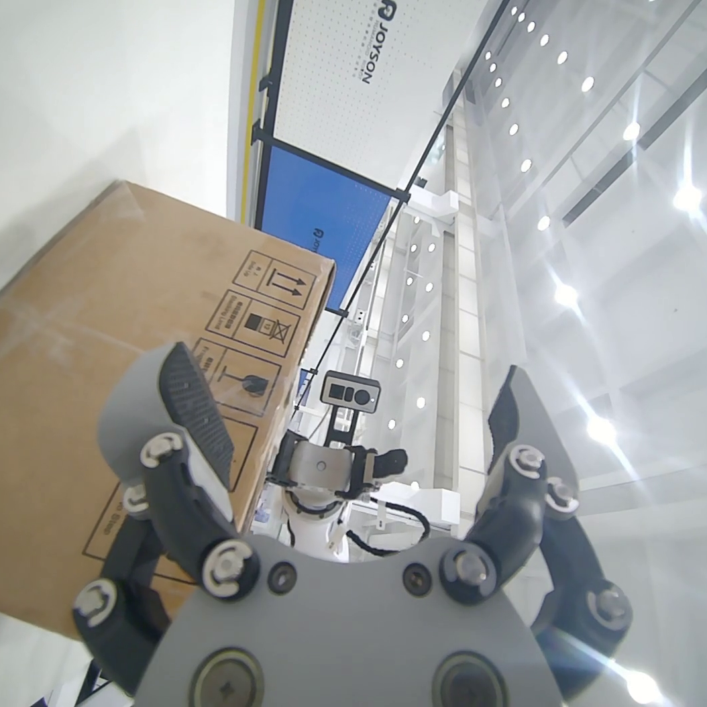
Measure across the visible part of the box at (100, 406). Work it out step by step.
Actual size ≈ 23.2 cm
Endpoints: (19, 618), (180, 202)
Size in pixels = √((180 - 19)² + (618 - 202)²) = 446 px
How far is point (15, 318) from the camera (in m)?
0.150
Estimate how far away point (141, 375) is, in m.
0.091
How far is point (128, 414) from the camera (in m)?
0.084
